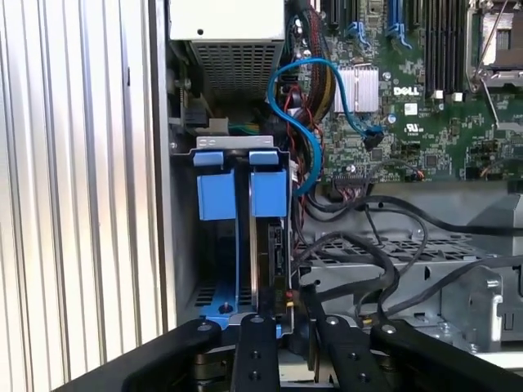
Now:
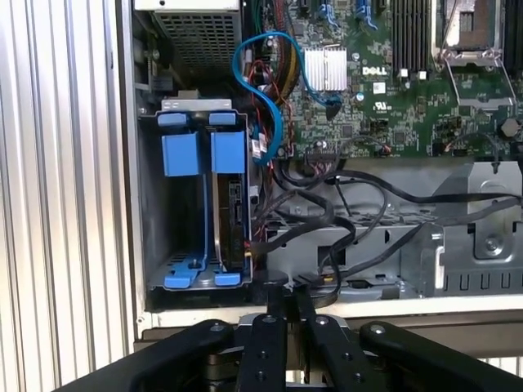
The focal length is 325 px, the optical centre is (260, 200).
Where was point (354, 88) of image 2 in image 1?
[385, 109]
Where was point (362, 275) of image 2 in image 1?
[400, 314]
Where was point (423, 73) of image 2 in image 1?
[459, 94]
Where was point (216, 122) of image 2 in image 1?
[257, 162]
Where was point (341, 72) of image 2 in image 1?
[373, 92]
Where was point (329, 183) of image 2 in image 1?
[359, 210]
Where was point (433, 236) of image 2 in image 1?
[489, 283]
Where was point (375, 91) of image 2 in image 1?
[406, 113]
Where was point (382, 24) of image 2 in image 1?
[415, 43]
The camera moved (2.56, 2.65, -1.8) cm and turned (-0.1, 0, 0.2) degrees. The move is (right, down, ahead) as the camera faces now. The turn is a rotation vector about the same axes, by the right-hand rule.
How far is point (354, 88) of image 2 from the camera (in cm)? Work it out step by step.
Match in image 1: (385, 109)
Lens distortion: small
Corrected for the turn = (385, 109) rotated by (0.1, 0, -0.2) degrees = (385, 108)
Disparity in x = 385 − 354 = 31 px
Pixels from centre = 385 − 260 = 125 px
Depth = (focal length × move right − pixels from centre × move ahead) ÷ disparity = (325 × 2.56 − 125 × (-1.8)) ÷ 31 = (832 − (-225)) ÷ 31 = 1057 ÷ 31 = 34.1 cm
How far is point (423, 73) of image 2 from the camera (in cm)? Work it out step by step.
Match in image 1: (459, 94)
Lens distortion: small
Corrected for the turn = (459, 94) rotated by (0.1, 0, -0.2) degrees = (459, 93)
Disparity in x = 459 − 423 = 36 px
Pixels from centre = 459 − 260 = 199 px
Depth = (focal length × move right − pixels from centre × move ahead) ÷ disparity = (325 × 2.56 − 199 × (-1.8)) ÷ 36 = (832 − (-358.2)) ÷ 36 = 1190.2 ÷ 36 = 33.1 cm
